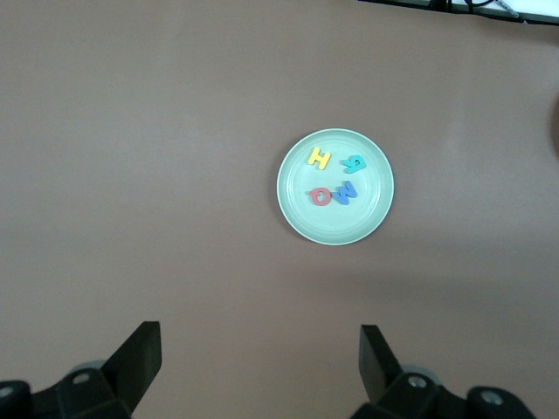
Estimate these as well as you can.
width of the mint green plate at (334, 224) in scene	19.9 centimeters
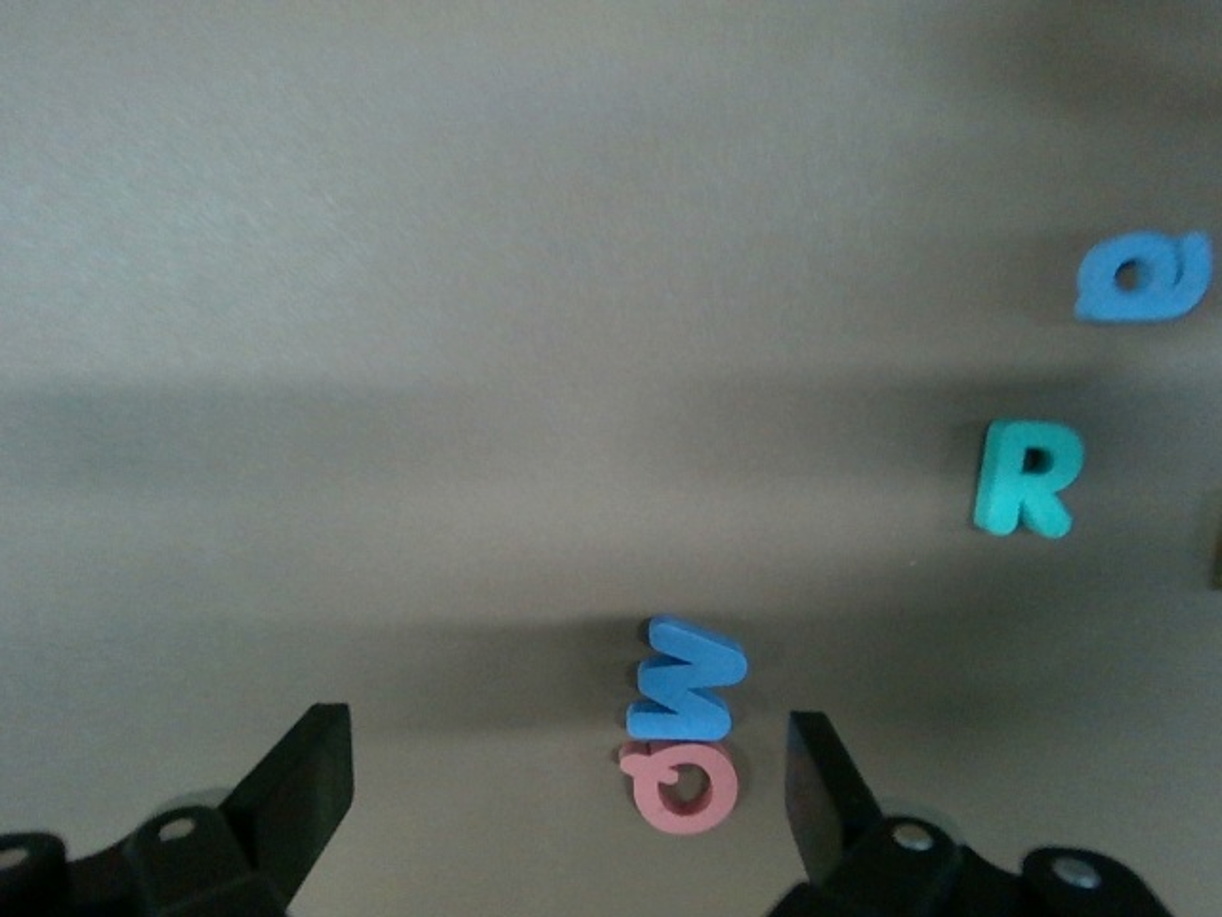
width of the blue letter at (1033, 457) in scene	2.5 centimeters
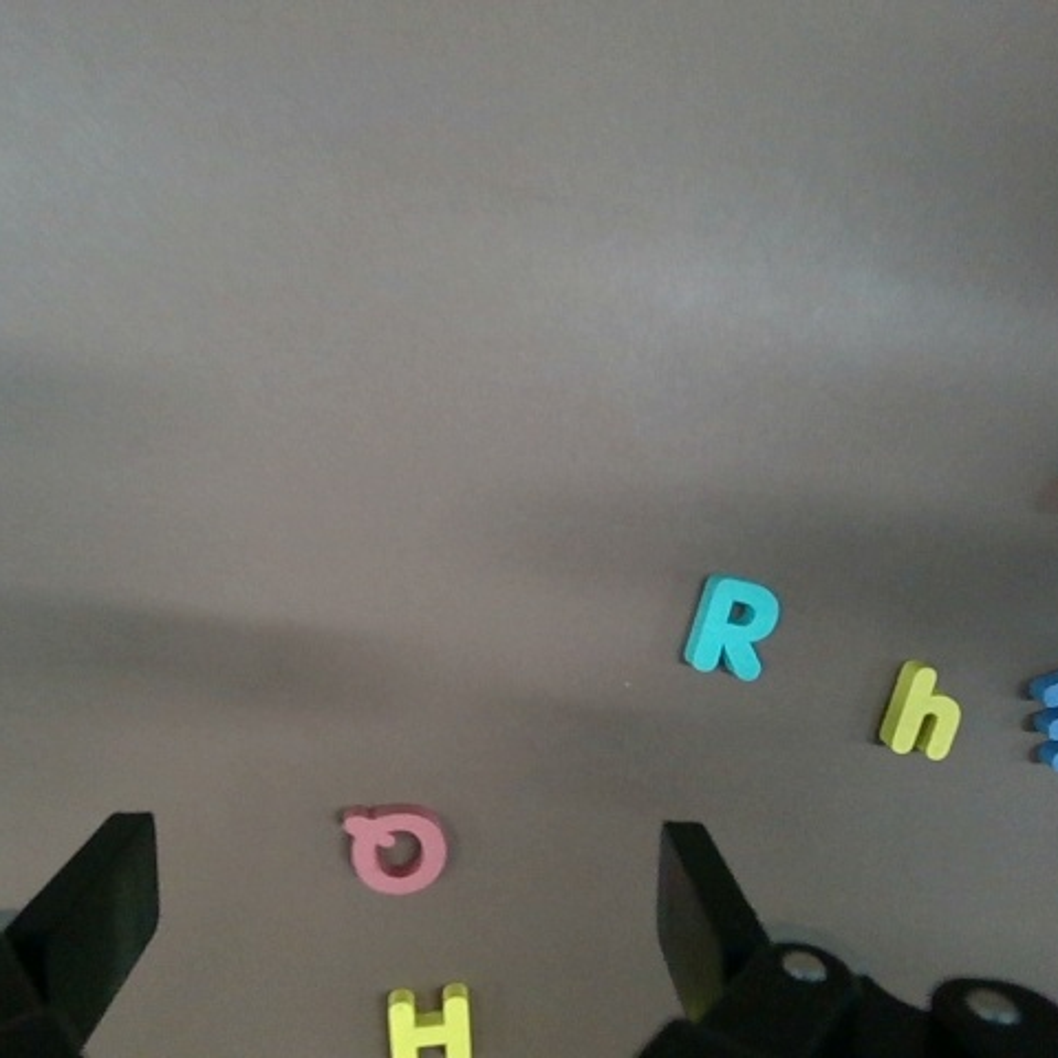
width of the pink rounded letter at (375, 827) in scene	3.3 centimeters
